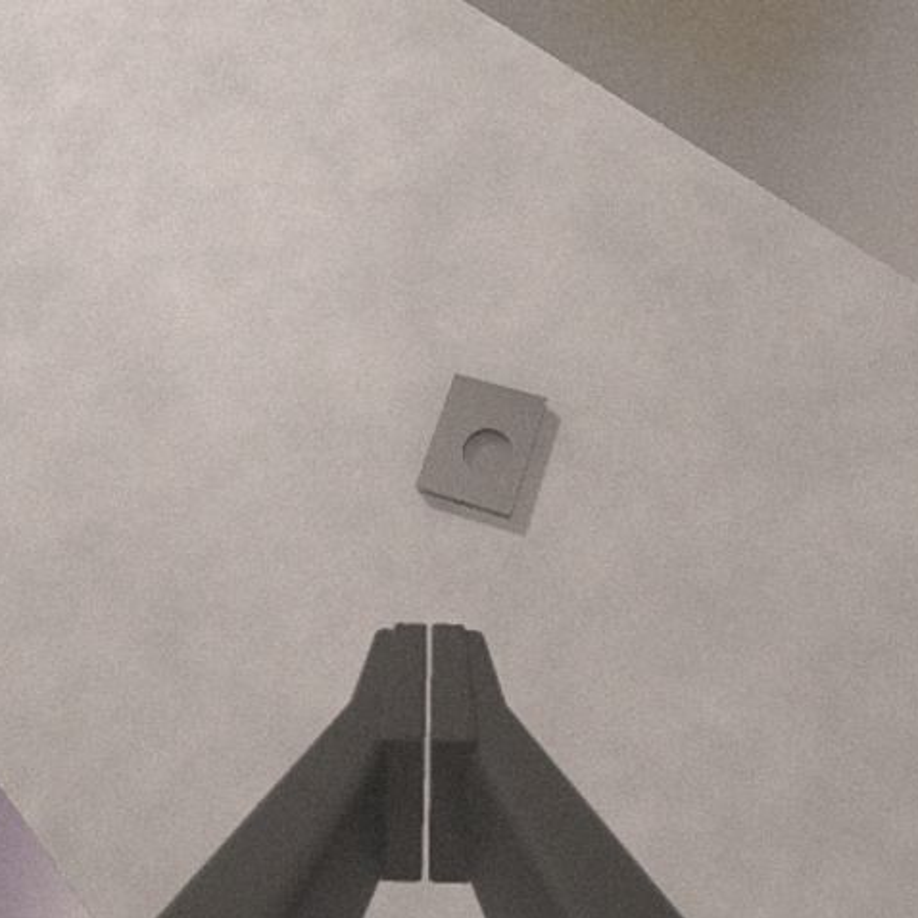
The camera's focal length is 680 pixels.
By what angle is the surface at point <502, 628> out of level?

Approx. 0°.

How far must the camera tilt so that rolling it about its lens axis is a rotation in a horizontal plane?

Approx. 17°.

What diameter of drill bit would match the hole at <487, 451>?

Approx. 2.5 centimetres.

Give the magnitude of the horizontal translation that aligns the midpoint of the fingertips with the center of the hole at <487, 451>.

Approx. 10.6 centimetres.

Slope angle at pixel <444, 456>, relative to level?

Approx. 0°.

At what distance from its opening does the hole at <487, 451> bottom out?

Approx. 0.8 centimetres.

